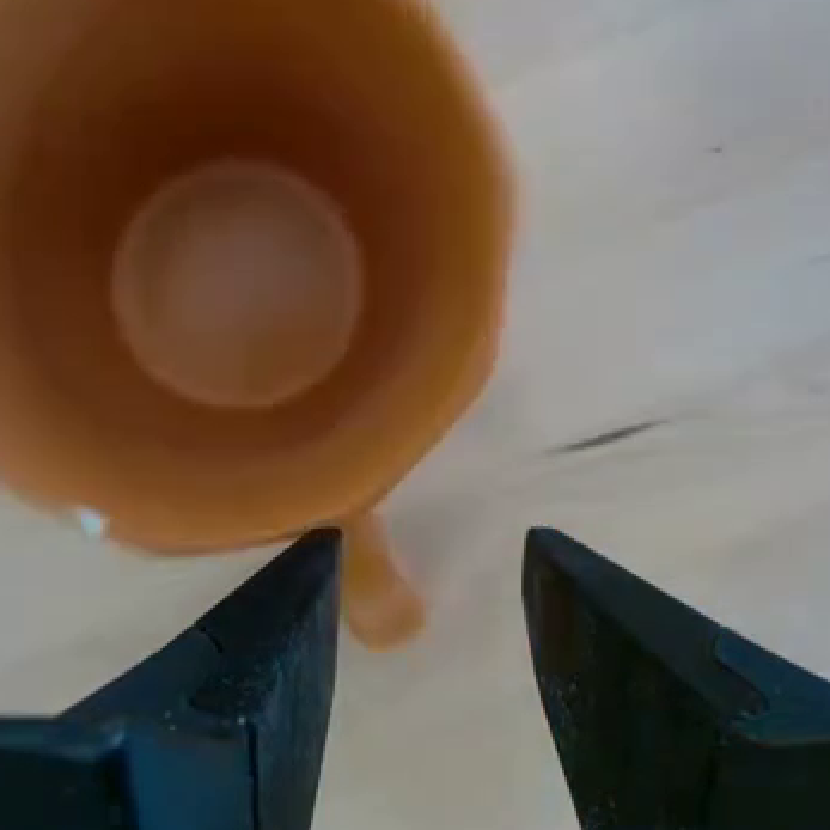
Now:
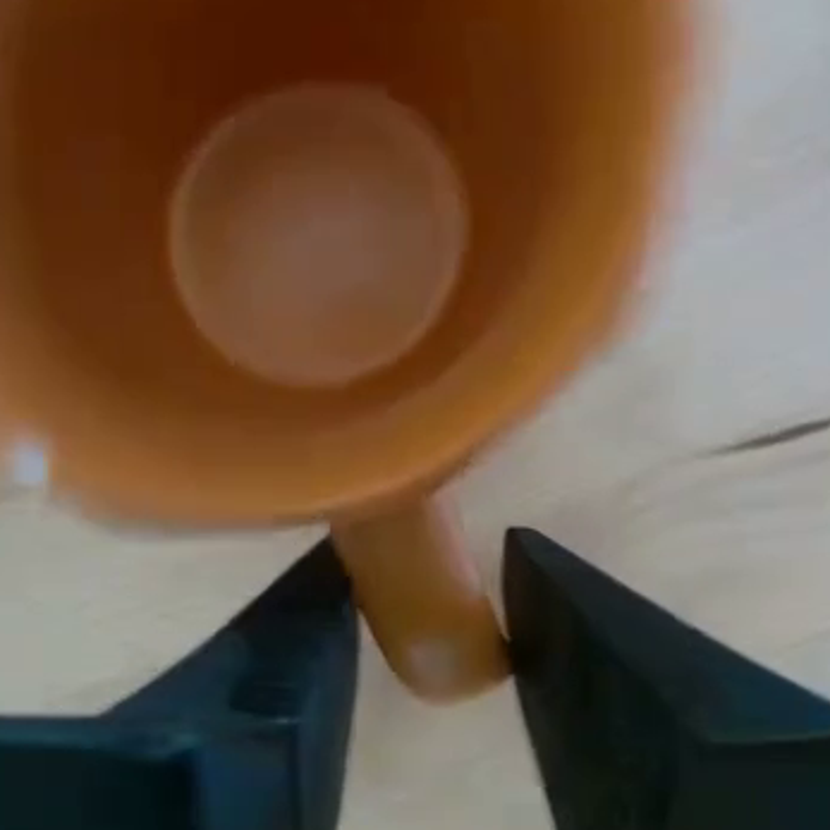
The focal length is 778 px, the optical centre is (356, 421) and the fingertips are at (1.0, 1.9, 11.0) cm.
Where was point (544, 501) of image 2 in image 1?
[427, 491]
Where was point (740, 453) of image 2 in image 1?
[571, 452]
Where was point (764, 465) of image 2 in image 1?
[589, 462]
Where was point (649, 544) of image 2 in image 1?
[508, 521]
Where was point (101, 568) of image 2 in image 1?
[57, 551]
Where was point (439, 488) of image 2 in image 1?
[370, 509]
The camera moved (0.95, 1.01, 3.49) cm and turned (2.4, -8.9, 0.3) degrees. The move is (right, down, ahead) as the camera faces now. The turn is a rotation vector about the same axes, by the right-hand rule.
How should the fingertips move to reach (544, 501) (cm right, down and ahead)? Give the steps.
Same point in image 1: (427, 491)
Lens distortion: small
Corrected for the turn = (427, 491) rotated by (-2.4, 8.9, -0.3) degrees = (553, 526)
Disparity in y = 526 - 501 = 25 px
Pixels from centre = 526 - 421 = 105 px
Depth = (focal length * move down - pixels from centre * move ahead) / disparity = (778 * 1.01 - 105 * 3.49) / 25 = (785.78 - 366.45) / 25 = 419.33 / 25 = 16.8 cm
Right of the camera = (x - centre x) * depth / focal length = (544 - 356) * 16.8 / 778 = 4.1 cm
Down from the camera = (y - centre y) * depth / focal length = (501 - 421) * 16.8 / 778 = 1.7 cm
Offset = (right, down, depth) - fingertips = (4.1, 1.7, 16.8) - (1.0, 1.9, 11.0) = (3.1, -0.2, 5.8) cm
Between the fingers? no
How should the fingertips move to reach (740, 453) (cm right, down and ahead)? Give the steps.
Same point in image 1: (571, 452)
Lens distortion: small
Corrected for the turn = (571, 452) rotated by (-2.4, 8.9, -0.3) degrees = (709, 486)
Disparity in y = 486 - 453 = 33 px
Pixels from centre = 486 - 421 = 65 px
Depth = (focal length * move down - pixels from centre * move ahead) / disparity = (778 * 1.01 - 65 * 3.49) / 33 = (785.78 - 226.85) / 33 = 558.93 / 33 = 16.9 cm
Right of the camera = (x - centre x) * depth / focal length = (740 - 356) * 16.9 / 778 = 8.3 cm
Down from the camera = (y - centre y) * depth / focal length = (453 - 421) * 16.9 / 778 = 0.7 cm
Offset = (right, down, depth) - fingertips = (8.3, 0.7, 16.9) - (1.0, 1.9, 11.0) = (7.3, -1.2, 5.9) cm
Between the fingers? no
